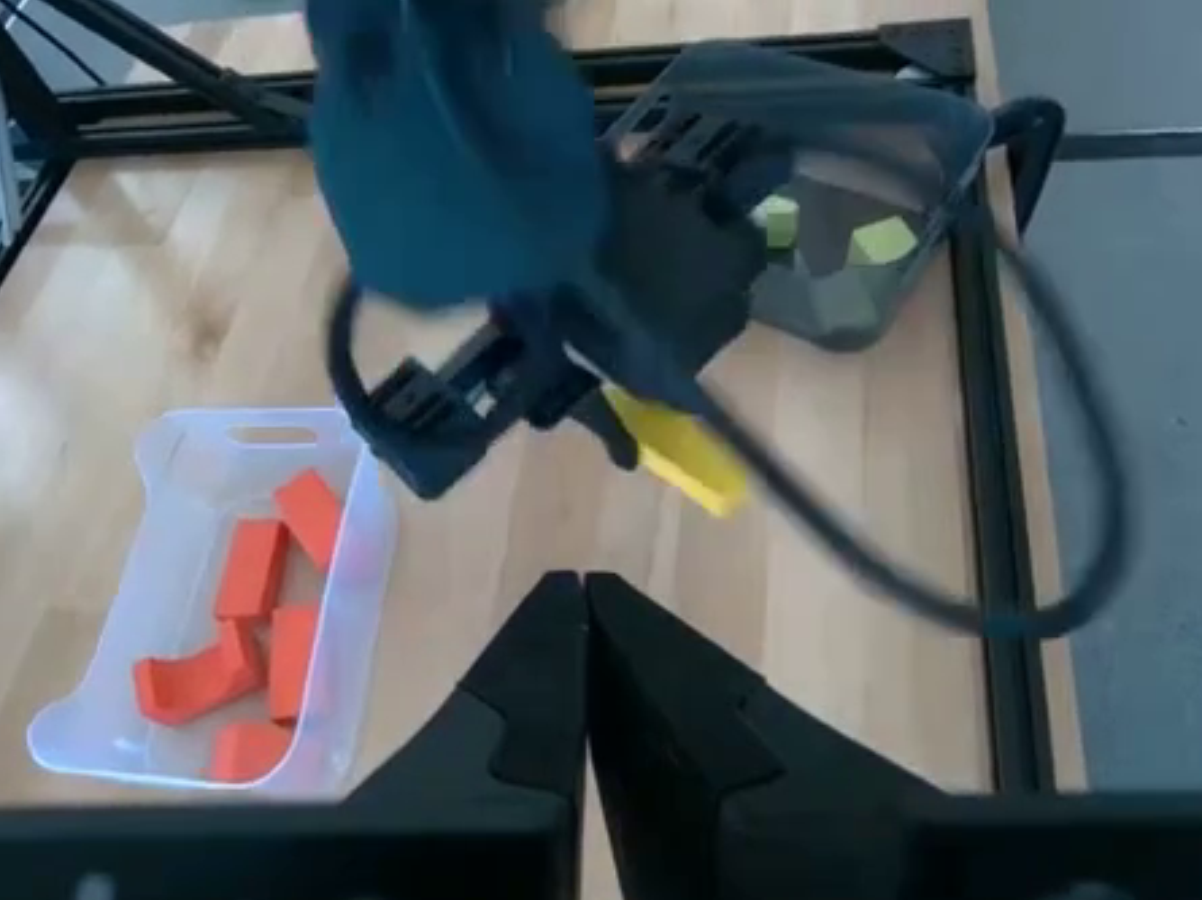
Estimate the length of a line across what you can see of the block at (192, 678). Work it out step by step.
True size ~ 6.7 cm
Endpoints: (139, 703), (259, 647)
Size in the image = sqrt((259 - 139)**2 + (703 - 647)**2) = 132 px
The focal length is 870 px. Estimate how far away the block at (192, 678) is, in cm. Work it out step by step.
Distance = focal length * true size / size in the image = 870 * 6.7 / 132 = 44.2 cm
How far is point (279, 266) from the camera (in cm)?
65.4
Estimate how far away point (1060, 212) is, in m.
1.499
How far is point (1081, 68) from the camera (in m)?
1.651
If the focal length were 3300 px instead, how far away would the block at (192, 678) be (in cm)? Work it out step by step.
Distance = focal length * true size / size in the image = 3300 * 6.7 / 132 = 167.5 cm
